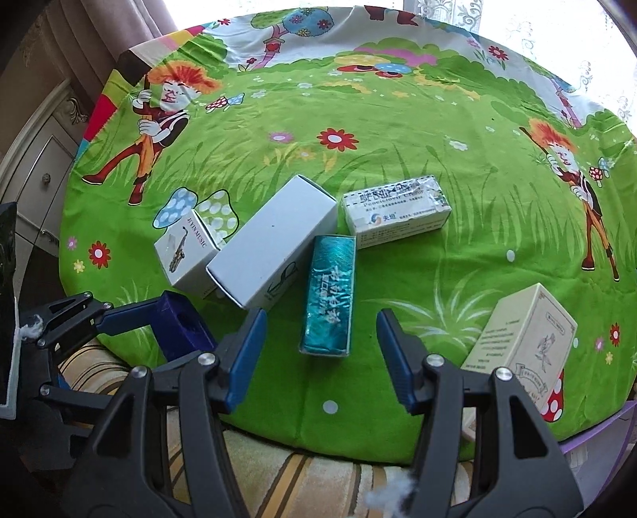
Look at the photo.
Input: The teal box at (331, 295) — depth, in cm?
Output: 13.2 centimeters
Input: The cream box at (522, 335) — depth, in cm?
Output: 9.2 centimeters
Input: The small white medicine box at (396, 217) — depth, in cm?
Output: 15.4 centimeters
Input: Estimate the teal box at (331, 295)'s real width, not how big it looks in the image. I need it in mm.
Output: 26 millimeters
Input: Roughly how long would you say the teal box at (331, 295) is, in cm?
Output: 6.9 centimeters
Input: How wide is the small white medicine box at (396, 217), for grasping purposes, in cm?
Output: 4.0 centimeters
